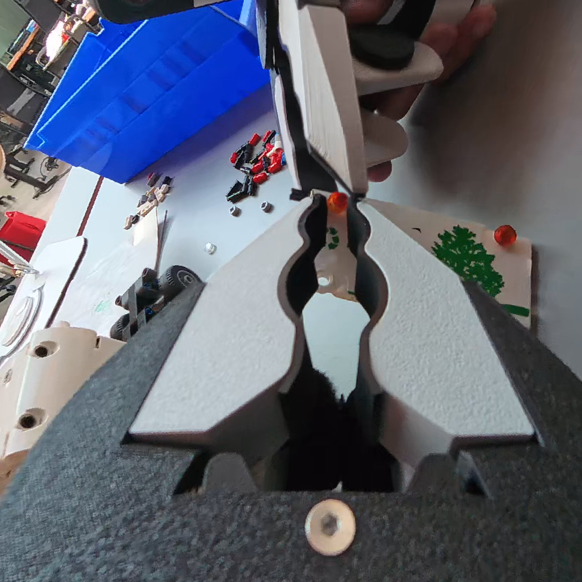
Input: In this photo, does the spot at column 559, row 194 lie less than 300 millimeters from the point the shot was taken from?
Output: Yes
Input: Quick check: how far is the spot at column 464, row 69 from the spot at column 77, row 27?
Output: Just about 3239 millimeters.
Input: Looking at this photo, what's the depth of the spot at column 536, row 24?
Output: About 181 millimeters from the camera.
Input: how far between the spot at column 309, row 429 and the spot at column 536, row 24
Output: Approximately 229 millimeters.
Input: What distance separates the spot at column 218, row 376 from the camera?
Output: Its depth is about 78 millimeters.
